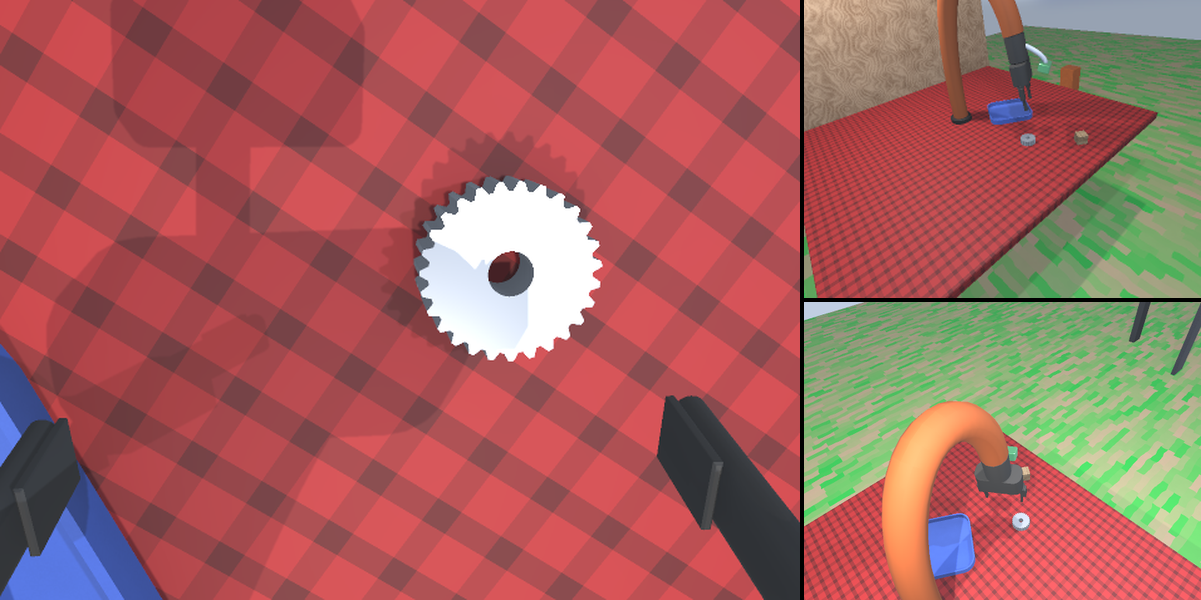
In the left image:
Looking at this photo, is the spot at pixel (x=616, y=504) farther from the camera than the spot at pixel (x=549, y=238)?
Yes
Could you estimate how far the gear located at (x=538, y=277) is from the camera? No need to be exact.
About 23 cm
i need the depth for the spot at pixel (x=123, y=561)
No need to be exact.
About 25 cm
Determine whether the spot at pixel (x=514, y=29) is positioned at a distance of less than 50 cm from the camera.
Yes
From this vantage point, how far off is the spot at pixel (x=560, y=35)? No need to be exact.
About 23 cm
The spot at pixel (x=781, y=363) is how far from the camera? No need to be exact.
About 26 cm
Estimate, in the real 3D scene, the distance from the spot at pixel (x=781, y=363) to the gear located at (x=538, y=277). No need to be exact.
About 10 cm
